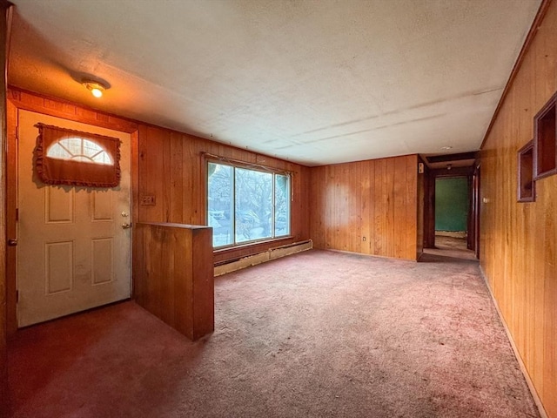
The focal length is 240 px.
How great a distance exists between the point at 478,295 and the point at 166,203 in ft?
13.9

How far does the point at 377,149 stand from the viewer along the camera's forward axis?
176 inches

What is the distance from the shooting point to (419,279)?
3645 mm

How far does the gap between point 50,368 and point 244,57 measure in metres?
2.62

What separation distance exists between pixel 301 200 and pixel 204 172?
2935mm

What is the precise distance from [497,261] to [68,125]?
4.91 meters

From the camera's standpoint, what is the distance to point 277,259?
5.09m

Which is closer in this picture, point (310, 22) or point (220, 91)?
point (310, 22)

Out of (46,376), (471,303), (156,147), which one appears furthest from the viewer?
(156,147)

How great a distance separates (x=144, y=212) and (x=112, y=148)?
0.85 meters

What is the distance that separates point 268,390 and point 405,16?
2355 mm

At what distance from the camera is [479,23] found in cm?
140

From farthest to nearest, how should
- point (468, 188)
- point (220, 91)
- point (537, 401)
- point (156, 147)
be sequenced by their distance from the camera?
point (468, 188), point (156, 147), point (220, 91), point (537, 401)

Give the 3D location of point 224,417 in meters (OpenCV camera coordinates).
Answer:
(-0.29, 1.11, 1.26)

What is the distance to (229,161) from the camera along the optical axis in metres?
4.23

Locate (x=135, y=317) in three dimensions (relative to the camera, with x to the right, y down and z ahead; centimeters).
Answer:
(-150, 113, 247)

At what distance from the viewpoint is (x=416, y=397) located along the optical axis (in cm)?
139

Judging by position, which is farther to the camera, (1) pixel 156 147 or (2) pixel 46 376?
(1) pixel 156 147

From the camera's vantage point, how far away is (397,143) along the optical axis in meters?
4.04

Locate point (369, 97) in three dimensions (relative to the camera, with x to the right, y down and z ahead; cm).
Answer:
(91, -112, 237)

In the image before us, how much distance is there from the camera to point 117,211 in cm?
285

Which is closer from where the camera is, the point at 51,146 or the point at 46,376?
the point at 46,376

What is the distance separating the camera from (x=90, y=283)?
2.62 metres
